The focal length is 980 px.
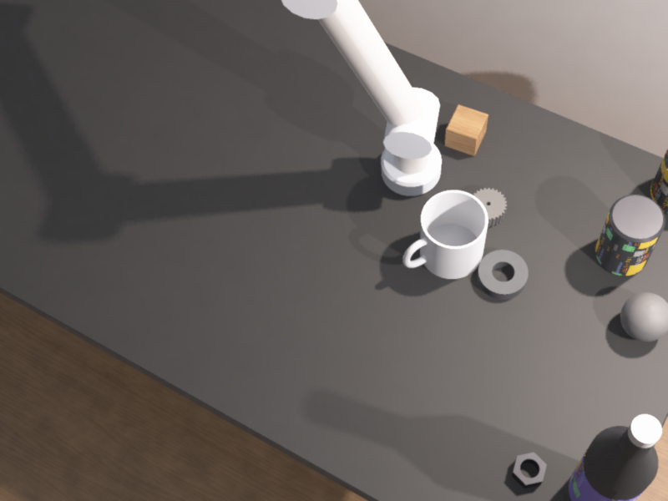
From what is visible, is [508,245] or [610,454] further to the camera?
[508,245]

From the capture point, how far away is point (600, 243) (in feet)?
4.505

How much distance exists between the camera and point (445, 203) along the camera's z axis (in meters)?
1.388

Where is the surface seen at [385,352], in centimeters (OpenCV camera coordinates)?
(7.1, 14.2, 136.2)

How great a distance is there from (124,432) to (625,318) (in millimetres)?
1151

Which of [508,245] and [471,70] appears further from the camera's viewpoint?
[471,70]

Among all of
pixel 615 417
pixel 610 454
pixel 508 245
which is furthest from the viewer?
pixel 508 245

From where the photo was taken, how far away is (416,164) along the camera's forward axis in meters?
1.428

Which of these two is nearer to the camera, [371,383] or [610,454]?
[610,454]

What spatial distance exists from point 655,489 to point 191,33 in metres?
1.244

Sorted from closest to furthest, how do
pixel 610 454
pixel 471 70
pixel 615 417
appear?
pixel 610 454 → pixel 615 417 → pixel 471 70

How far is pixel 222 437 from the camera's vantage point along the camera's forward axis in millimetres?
2040

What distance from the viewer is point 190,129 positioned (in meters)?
1.553

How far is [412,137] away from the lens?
4.403 feet

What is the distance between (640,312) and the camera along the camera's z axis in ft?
4.262

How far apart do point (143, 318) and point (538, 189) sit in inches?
24.08

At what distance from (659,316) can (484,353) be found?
236mm

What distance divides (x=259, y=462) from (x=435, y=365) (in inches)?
30.52

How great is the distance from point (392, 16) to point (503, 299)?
76.8cm

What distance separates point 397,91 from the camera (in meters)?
1.290

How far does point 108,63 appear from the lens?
5.322ft

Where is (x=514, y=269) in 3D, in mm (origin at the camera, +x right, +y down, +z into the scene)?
(256, 27, 1387)

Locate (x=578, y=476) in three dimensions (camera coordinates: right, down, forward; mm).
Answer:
(288, 266, 1158)
